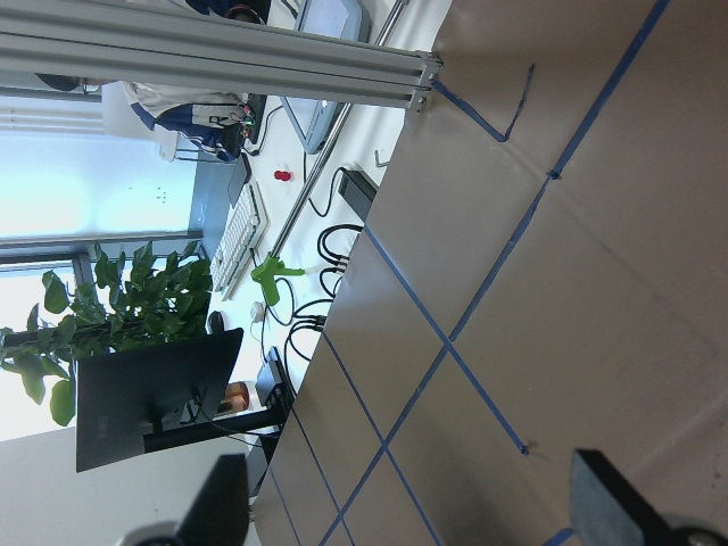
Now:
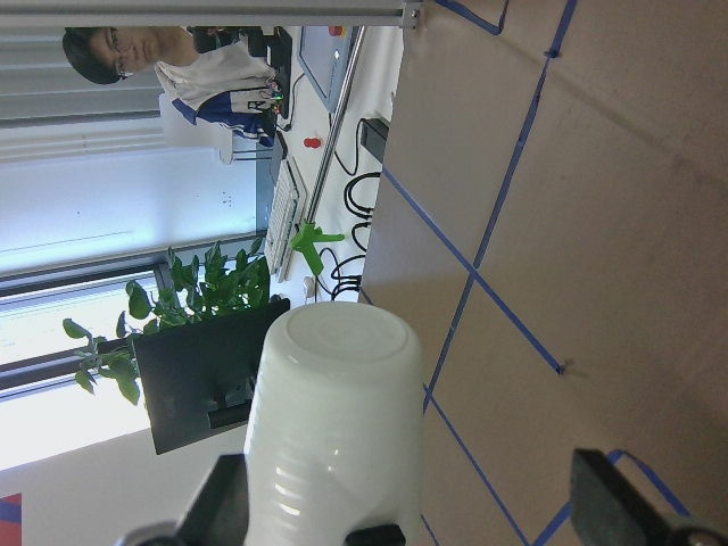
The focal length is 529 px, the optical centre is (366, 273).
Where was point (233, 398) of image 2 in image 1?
[169, 420]
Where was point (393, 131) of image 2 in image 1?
[381, 195]
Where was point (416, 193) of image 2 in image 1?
[398, 259]
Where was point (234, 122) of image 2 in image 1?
[194, 133]
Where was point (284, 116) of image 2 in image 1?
[253, 141]
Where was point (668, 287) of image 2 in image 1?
[634, 399]
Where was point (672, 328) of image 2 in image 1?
[634, 434]
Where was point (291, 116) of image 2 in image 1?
[261, 143]
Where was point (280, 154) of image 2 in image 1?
[243, 176]
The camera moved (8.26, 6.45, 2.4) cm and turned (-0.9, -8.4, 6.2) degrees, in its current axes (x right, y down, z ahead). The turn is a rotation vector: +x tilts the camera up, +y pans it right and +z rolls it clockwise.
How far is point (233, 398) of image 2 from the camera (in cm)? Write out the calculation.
In image 1: (169, 420)
Lens distortion: small
Without the rotation = (169, 420) rotated by (0.9, 8.4, -6.2) degrees = (269, 421)
Shift in x = 269 - 233 = 36 px
Pixels from centre = 269 - 366 = -97 px
Depth = (focal length * move right - pixels from centre * move ahead) / shift = (529 * 8.26 - (-97) * 2.4) / 36 = (4369.54 - (-232.8)) / 36 = 4602.34 / 36 = 127.8 cm
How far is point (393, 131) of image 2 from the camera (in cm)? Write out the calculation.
In image 1: (381, 195)
Lens distortion: small
Without the rotation = (381, 195) rotated by (0.9, 8.4, -6.2) degrees = (450, 180)
Shift in x = 450 - 393 = 57 px
Pixels from centre = 450 - 366 = 84 px
Depth = (focal length * move right - pixels from centre * move ahead) / shift = (529 * 8.26 - 84 * 2.4) / 57 = (4369.54 - 201.6) / 57 = 4167.94 / 57 = 73.1 cm
